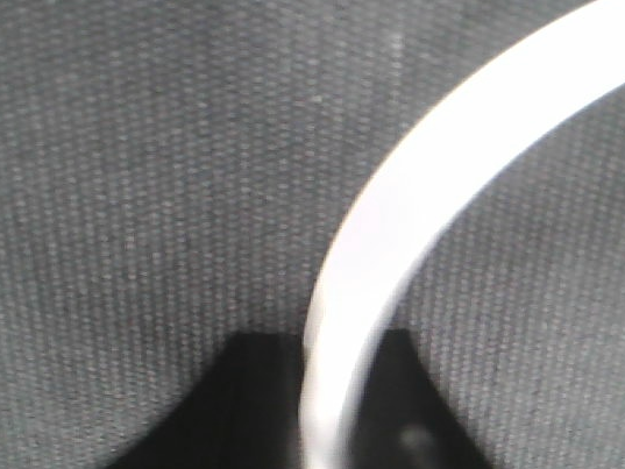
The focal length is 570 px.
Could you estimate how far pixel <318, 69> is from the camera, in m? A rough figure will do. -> 0.10 m
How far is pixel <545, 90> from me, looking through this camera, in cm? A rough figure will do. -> 9 cm
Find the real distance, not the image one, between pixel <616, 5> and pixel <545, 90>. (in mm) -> 16 mm
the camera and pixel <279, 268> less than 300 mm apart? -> Yes
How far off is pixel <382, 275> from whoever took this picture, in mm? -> 96 mm
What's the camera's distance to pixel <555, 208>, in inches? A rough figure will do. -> 4 in
